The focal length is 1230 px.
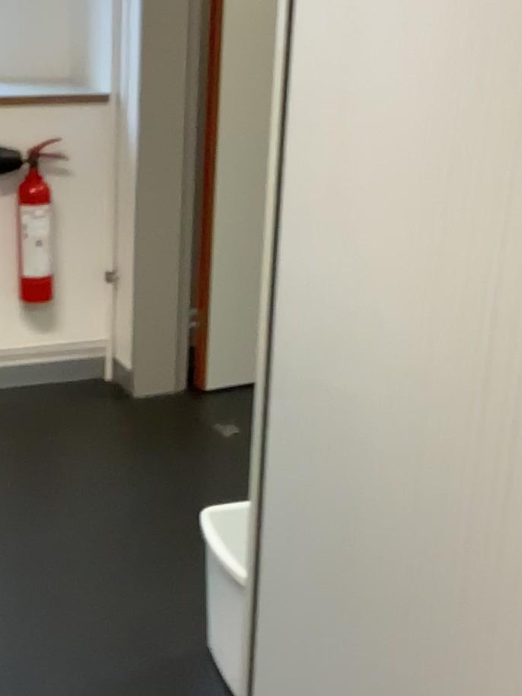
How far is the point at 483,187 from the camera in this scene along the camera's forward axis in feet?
4.66

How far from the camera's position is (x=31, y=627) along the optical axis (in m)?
2.66

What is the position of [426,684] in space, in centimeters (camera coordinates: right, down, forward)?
(21, 44, 163)

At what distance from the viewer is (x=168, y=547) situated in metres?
3.06

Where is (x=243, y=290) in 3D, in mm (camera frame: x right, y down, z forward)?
(-60, -195, 4157)

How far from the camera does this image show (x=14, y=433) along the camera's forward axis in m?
3.67

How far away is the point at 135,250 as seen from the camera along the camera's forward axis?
3.97 metres

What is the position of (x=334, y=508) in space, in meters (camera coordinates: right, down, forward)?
(0.11, 0.24, 1.85)

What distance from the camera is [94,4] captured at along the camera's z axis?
12.8ft

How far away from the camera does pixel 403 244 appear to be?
5.26 ft

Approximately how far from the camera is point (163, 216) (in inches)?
153

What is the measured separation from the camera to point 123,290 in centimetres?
406
